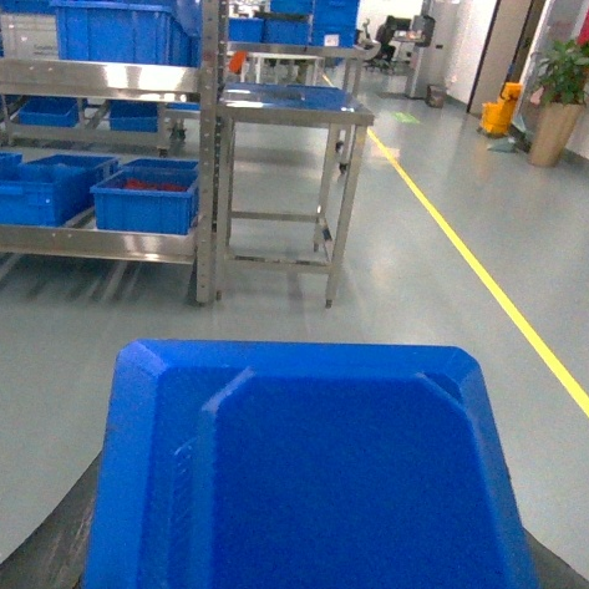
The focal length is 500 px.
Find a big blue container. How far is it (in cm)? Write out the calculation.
Location: (107, 31)
Edges: (57, 29), (172, 35)
Size in the image = sqrt((172 - 57)^2 + (35 - 29)^2) = 115 px
Real size ≈ 33.6 cm
Depth = focal length * real size / size in the image = 500 * 33.6 / 115 = 146.1 cm
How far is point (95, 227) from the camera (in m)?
1.934
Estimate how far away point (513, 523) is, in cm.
6.3
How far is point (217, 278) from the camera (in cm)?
210.0
